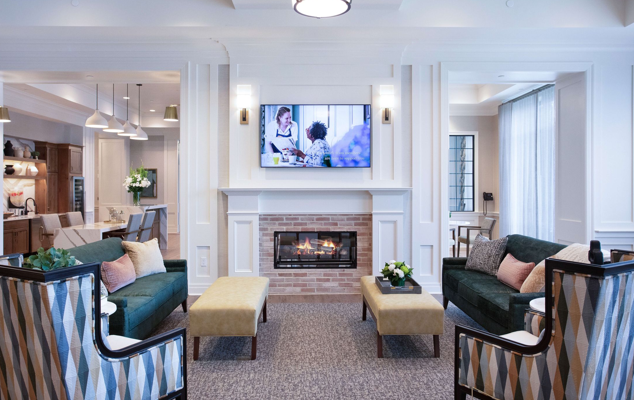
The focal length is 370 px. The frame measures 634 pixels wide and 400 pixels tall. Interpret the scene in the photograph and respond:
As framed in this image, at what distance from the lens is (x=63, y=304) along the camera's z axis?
1.30m

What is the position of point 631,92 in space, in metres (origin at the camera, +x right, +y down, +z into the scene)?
(3.59, -1.22, 4.23)

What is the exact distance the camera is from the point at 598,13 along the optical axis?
148 inches

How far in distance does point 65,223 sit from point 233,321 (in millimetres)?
6715

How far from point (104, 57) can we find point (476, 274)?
15.1 ft

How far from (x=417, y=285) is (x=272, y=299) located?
1812 millimetres

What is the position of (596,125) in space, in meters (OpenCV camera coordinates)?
(3.17, -0.84, 4.20)

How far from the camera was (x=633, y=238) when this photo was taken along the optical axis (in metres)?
4.19

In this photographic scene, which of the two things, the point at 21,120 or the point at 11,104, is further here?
the point at 21,120

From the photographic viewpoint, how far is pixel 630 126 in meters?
4.23

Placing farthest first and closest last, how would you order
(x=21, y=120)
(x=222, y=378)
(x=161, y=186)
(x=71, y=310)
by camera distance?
(x=161, y=186) → (x=21, y=120) → (x=222, y=378) → (x=71, y=310)

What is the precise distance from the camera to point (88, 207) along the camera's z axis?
819cm

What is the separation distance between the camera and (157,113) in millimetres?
9101

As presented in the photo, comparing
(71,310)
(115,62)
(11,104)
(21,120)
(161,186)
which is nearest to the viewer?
(71,310)

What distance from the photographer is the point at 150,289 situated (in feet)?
9.70

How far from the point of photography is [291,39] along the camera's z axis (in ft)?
13.4

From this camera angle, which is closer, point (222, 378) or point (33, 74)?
point (222, 378)

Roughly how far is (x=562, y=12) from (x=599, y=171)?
1789mm

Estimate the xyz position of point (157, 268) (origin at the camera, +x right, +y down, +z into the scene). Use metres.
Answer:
(-1.52, 0.65, 3.50)

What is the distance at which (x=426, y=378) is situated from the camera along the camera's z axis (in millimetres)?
2353

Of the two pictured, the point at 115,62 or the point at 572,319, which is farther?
the point at 115,62

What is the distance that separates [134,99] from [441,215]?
6.65m

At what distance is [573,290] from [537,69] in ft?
12.5
